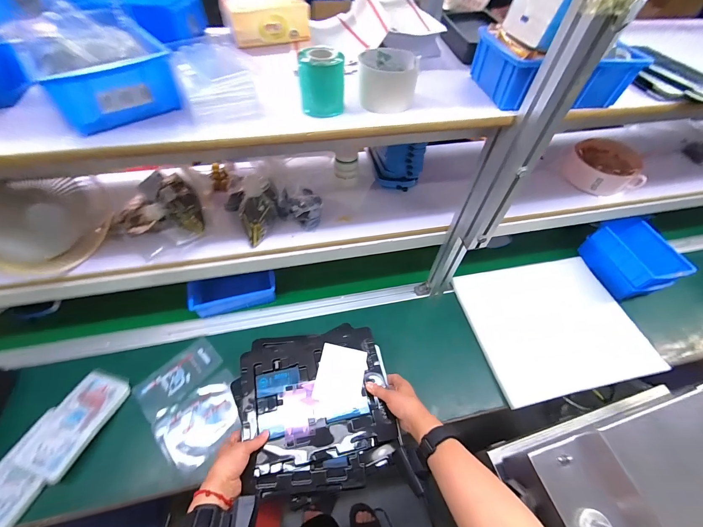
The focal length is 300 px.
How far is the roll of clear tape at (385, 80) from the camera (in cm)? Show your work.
Opposite edges: (387, 47), (387, 113)
Actual size: about 9.2 cm
Apparent size = 113 - 47 = 66 px
Distance from the camera = focal length * actual size / apparent size = 300 * 9.2 / 66 = 41.8 cm
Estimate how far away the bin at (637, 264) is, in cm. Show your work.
Opposite edges: (600, 223), (665, 287)
Actual size: about 26.3 cm
Apparent size = sqrt((665 - 600)^2 + (287 - 223)^2) = 91 px
Distance from the camera = focal length * actual size / apparent size = 300 * 26.3 / 91 = 86.7 cm
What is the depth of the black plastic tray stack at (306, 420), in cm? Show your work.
Opposite edges: (338, 325), (338, 491)
Actual size: about 32.3 cm
Apparent size = 491 - 325 = 166 px
Distance from the camera = focal length * actual size / apparent size = 300 * 32.3 / 166 = 58.4 cm
